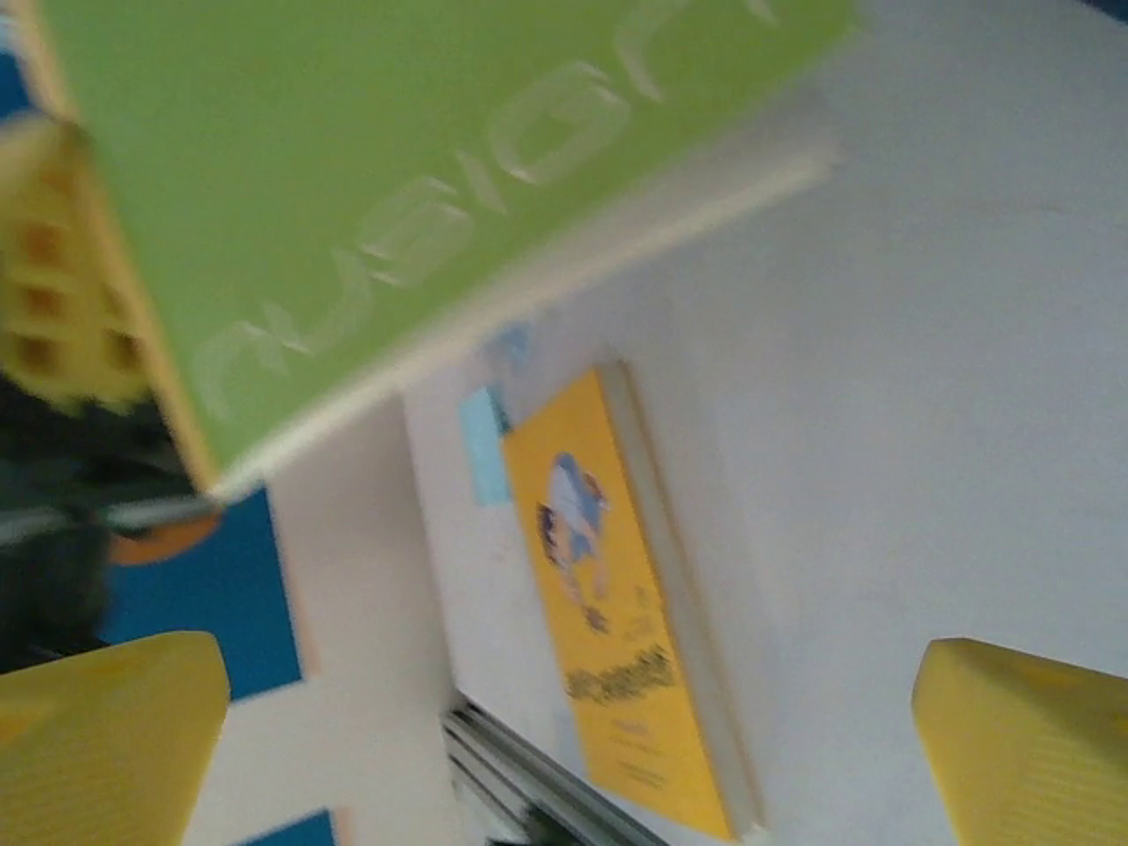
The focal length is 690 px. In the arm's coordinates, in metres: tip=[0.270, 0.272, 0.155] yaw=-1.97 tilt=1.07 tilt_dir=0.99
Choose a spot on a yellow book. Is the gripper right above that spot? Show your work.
Yellow book: at (660, 744)
Spot straight below the gripper: (1101, 482)
Gap right in the image ≈ -0.140 m
Gap up in the image ≈ -0.182 m
Image right, in the arm's axes = (cos(yaw), sin(yaw)) = (cos(-1.97), sin(-1.97)) = (-0.389, -0.921)
Image up, in the arm's axes = (-sin(yaw), cos(yaw)) = (0.921, -0.389)
Move = gap right × image right + gap up × image up = -0.140 × (-0.389, -0.921) + (-0.182) × (0.921, -0.389) = (-0.113, 0.200) m
New position = tip + move = (0.270, 0.272) + (-0.113, 0.200) = (0.157, 0.472) m
Distance to move = √((-0.113)² + 0.200²) = 0.230 m
Lined up (within 0.02 m)? 0.230 ≥ 0.02, so no
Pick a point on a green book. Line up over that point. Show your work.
Green book: at (342, 184)
Spot straight below the gripper: (1101, 482)
Gap right in the image ≈ -0.065 m
Gap up in the image ≈ 0.064 m
Image right, in the arm's axes = (cos(yaw), sin(yaw)) = (cos(-1.97), sin(-1.97)) = (-0.389, -0.921)
Image up, in the arm's axes = (-sin(yaw), cos(yaw)) = (0.921, -0.389)
Move = gap right × image right + gap up × image up = -0.065 × (-0.389, -0.921) + 0.064 × (0.921, -0.389) = (0.084, 0.035) m
New position = tip + move = (0.270, 0.272) + (0.084, 0.035) = (0.354, 0.307) m
Distance to move = √(0.084² + 0.035²) = 0.091 m
Lined up before moving (within 0.02 m)? 0.091 ≥ 0.02, so no
